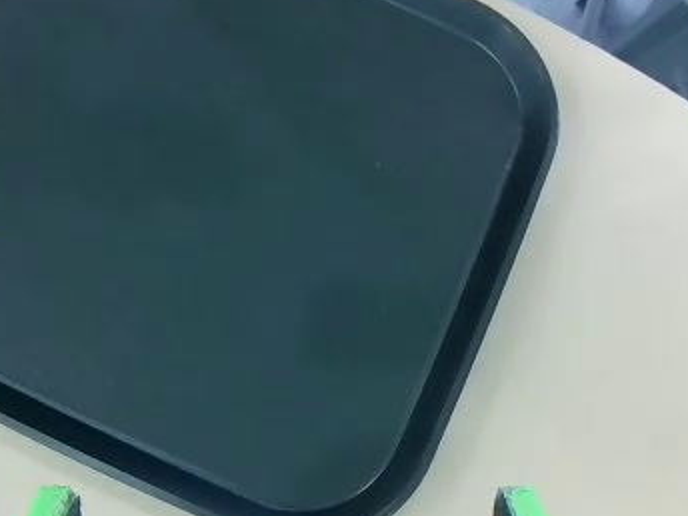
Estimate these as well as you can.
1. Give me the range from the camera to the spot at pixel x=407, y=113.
13.2 inches
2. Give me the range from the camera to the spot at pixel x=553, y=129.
12.9 inches
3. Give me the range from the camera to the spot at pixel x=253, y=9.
13.1 inches
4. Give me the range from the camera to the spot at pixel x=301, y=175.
12.7 inches
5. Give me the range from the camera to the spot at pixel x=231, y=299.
12.3 inches
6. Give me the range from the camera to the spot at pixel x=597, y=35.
50.8 inches
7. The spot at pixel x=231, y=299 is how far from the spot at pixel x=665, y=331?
8.4 inches
